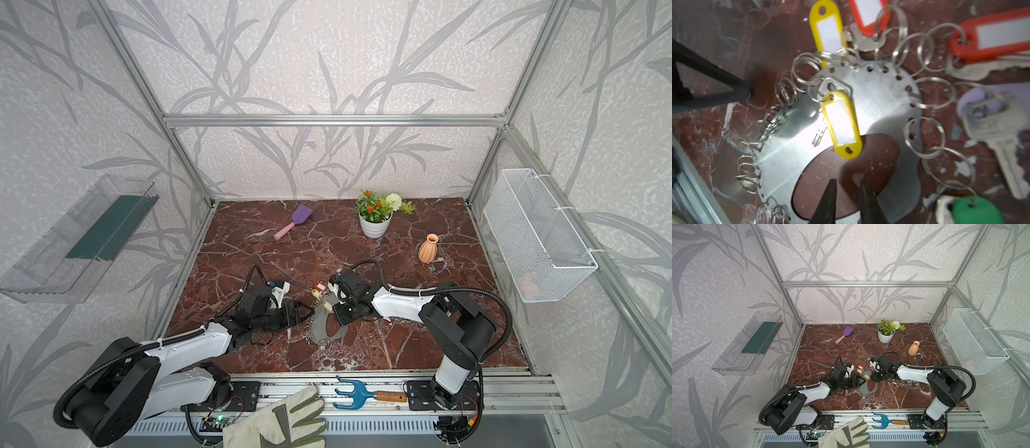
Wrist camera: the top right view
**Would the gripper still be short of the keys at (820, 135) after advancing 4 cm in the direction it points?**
no

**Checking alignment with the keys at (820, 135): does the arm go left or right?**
left

